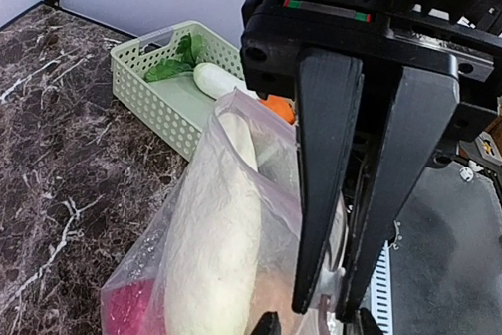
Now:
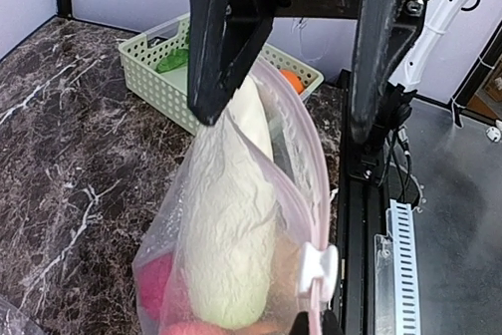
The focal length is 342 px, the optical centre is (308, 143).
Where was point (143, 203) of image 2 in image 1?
[127, 223]
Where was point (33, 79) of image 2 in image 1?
[14, 70]
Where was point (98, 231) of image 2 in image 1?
[78, 250]
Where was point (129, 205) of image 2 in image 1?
[112, 224]
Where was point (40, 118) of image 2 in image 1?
[19, 116]
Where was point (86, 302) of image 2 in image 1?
[65, 325]
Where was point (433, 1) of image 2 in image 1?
hidden
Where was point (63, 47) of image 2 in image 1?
[47, 39]
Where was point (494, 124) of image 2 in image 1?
[467, 164]
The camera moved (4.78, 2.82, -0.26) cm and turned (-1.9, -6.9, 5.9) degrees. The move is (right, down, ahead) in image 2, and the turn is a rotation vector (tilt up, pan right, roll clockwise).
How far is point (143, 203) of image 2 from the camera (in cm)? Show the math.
Match in image 1: (127, 223)
Lens distortion: too large to triangulate
Depth ~ 41.0 cm
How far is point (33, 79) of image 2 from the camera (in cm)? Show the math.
Match in image 1: (14, 70)
Lens distortion: too large to triangulate
Depth ~ 48.0 cm
